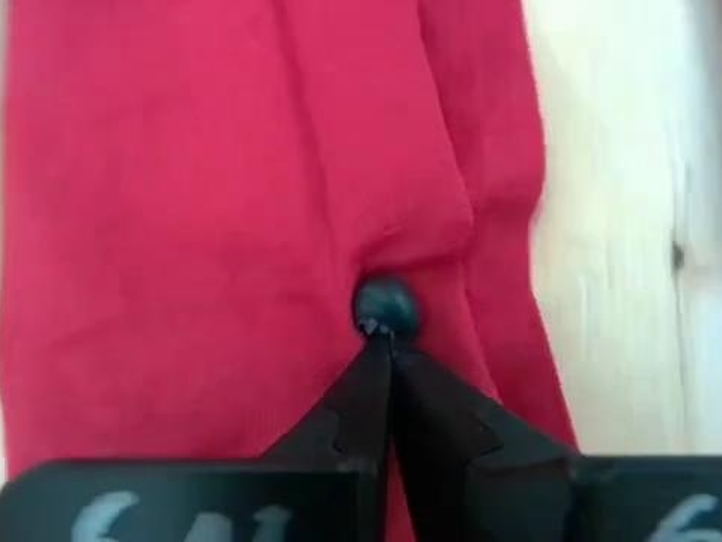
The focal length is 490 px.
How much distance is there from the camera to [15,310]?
12.0 cm

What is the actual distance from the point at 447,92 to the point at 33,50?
120 millimetres

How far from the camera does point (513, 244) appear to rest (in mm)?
120

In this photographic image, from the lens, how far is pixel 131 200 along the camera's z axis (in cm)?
12.6

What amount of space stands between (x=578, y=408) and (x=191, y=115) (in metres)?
0.122

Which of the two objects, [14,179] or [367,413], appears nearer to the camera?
[367,413]

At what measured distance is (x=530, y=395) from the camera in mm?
110

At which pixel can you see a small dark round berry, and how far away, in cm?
(384, 307), 11.1 cm

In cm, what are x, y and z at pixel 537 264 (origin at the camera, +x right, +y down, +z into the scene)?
(4.3, -0.2, 12.1)

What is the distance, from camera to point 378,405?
7.3 cm

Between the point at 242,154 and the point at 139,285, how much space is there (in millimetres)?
43

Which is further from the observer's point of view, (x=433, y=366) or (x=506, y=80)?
(x=506, y=80)

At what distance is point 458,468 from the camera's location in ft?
0.199

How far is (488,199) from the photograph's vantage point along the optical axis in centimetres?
12.0

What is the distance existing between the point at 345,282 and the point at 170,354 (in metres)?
0.046

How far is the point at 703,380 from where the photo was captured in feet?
0.368

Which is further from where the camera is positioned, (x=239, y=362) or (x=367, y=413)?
(x=239, y=362)

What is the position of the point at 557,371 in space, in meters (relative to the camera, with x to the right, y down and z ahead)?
(0.045, 0.023, 0.115)
